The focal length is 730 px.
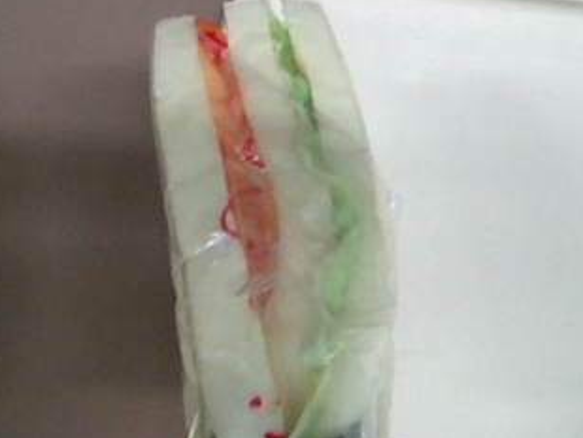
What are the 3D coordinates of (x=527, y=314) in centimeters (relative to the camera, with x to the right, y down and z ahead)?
(11.8, 4.8, 35.9)

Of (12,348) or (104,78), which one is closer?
(104,78)

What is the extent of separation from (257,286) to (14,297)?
263 millimetres

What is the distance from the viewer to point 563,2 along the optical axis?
320 mm

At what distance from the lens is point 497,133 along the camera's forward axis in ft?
1.102

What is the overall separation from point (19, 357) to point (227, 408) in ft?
0.898

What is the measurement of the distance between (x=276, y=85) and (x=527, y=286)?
0.246m

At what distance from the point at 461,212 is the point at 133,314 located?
165 mm

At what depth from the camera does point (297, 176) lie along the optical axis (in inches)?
5.46

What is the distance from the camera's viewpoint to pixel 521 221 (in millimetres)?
347

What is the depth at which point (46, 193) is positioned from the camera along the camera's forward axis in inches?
13.81

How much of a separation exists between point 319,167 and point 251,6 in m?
0.050

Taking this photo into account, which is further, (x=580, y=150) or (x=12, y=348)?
(x=12, y=348)

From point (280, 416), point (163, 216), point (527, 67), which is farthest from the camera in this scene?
point (163, 216)

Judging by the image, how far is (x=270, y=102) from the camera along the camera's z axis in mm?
147

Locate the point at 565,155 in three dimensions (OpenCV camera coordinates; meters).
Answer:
(0.131, -0.030, 0.338)

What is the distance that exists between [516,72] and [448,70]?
0.032m

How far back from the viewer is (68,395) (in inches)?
14.84

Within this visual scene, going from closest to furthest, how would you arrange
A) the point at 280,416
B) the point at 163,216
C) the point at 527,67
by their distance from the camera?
1. the point at 280,416
2. the point at 527,67
3. the point at 163,216

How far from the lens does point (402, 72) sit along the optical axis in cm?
32.9

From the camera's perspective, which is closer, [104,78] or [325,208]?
[325,208]

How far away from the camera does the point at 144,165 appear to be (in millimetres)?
347

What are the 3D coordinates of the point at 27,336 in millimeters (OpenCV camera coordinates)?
(-124, 55, 369)
